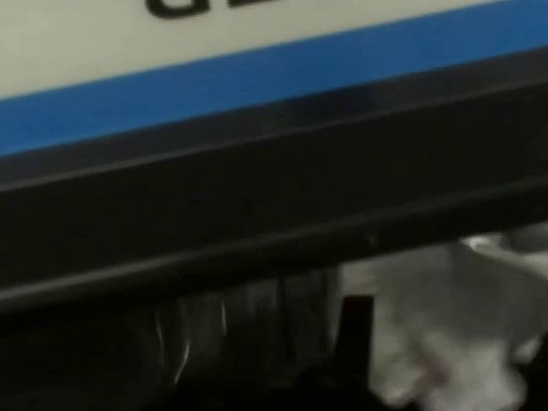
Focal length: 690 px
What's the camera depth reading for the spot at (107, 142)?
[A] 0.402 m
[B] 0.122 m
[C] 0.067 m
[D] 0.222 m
B
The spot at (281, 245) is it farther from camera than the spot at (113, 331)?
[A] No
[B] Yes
A
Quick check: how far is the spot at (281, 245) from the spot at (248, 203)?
0.009 m
